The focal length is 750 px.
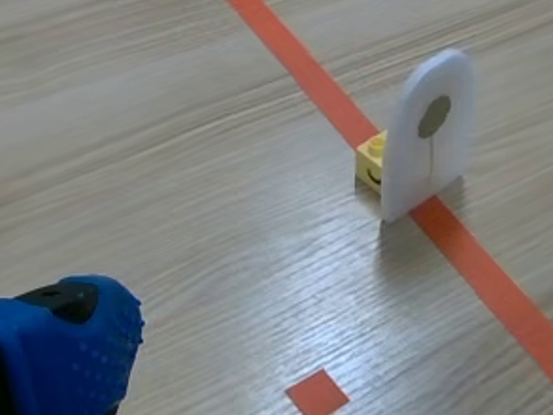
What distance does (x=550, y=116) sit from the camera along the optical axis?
0.41 m

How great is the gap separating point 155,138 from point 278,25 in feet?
0.38

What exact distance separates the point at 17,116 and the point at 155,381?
18.6 centimetres

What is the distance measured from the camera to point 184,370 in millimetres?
317

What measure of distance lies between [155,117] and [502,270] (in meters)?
0.20

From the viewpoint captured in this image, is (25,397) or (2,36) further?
(2,36)

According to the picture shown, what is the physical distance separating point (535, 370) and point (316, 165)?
0.15m

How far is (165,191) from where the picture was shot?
38.4cm

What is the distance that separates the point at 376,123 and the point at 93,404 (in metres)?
0.33

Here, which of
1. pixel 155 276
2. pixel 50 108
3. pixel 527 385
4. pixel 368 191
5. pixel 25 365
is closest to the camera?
pixel 25 365

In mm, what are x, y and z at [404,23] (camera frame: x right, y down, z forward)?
(80, -114, 467)

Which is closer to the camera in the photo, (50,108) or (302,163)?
(302,163)

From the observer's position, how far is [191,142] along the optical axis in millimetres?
406

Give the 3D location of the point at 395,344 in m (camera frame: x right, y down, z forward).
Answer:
(0.052, 0.060, 0.320)

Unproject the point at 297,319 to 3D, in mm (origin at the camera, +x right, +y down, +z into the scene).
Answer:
(10, 50, 331)

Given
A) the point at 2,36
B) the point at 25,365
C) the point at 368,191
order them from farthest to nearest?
the point at 2,36, the point at 368,191, the point at 25,365

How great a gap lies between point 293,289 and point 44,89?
0.641 feet

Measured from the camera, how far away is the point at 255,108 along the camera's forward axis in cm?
42.1

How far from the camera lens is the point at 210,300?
340mm

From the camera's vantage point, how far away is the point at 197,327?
0.33 meters

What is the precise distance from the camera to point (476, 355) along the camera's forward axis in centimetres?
31.4

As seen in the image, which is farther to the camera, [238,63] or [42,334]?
[238,63]

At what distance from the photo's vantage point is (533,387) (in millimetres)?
302
